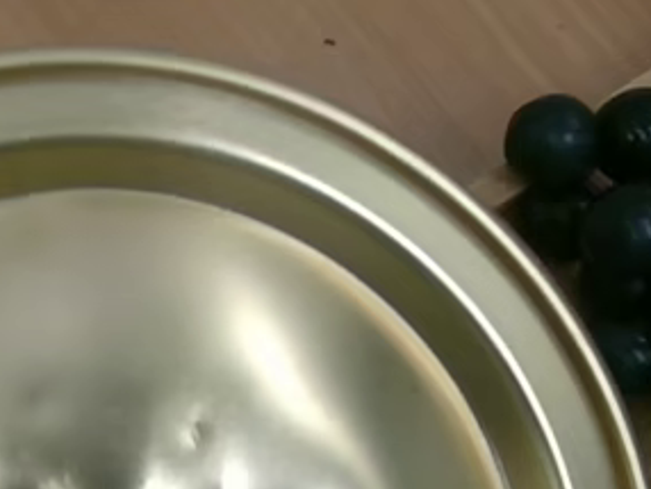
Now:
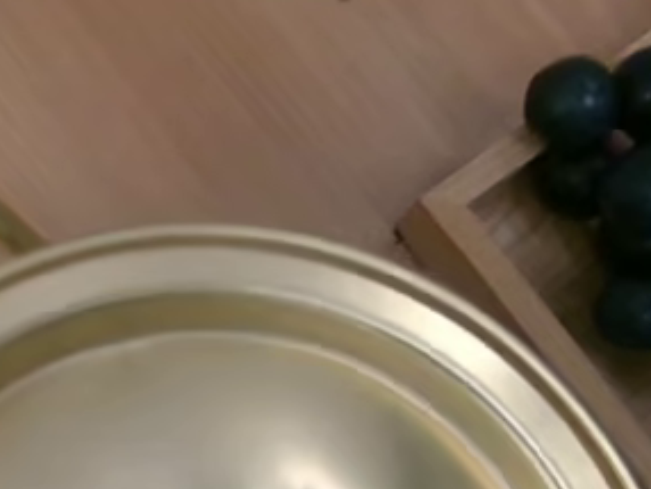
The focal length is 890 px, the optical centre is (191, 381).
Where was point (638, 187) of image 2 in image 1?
[618, 222]
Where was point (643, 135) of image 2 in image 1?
[624, 177]
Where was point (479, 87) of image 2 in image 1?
[462, 133]
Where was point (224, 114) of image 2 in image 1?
hidden
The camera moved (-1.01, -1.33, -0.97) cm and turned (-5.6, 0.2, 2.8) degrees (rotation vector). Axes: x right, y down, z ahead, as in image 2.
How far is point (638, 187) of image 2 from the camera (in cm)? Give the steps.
Same point in image 1: (618, 222)
Lens distortion: small
Without the rotation = (618, 222) rotated by (5.6, -0.2, -2.8) degrees = (614, 109)
Shift in y = 109 − 187 = -78 px
Pixels from centre = 109 − 381 = -272 px
Depth = (focal length × move down − pixels from centre × move ahead) / shift = (890 × (-1.33) − (-272) × (-0.97)) / (-78) = (-1183.7 − 263.84) / (-78) = -1447.54 / (-78) = 18.6 cm
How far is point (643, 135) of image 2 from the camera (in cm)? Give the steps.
Same point in image 1: (624, 177)
Lens distortion: small
Without the rotation = (624, 177) rotated by (5.6, -0.2, -2.8) degrees = (620, 62)
Shift in y = 62 − 135 = -73 px
Pixels from centre = 62 − 381 = -319 px
Depth = (focal length × move down − pixels from centre × move ahead) / shift = (890 × (-1.33) − (-319) × (-0.97)) / (-73) = (-1183.7 − 309.43) / (-73) = -1493.13 / (-73) = 20.5 cm
